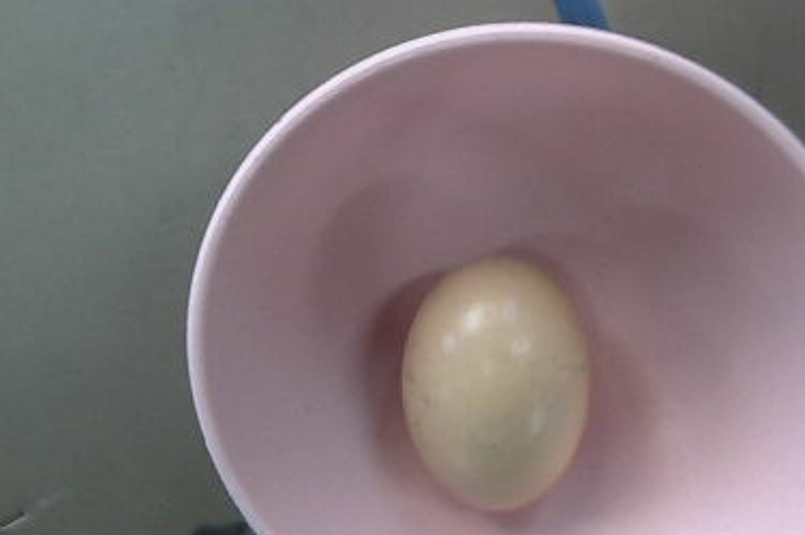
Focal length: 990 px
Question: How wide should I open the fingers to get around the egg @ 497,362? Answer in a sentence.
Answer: I'd estimate 4.2cm.

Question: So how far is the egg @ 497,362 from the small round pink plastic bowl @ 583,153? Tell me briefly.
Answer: About 5.2cm apart.

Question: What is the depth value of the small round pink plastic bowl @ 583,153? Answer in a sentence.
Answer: The depth is 22.7cm.

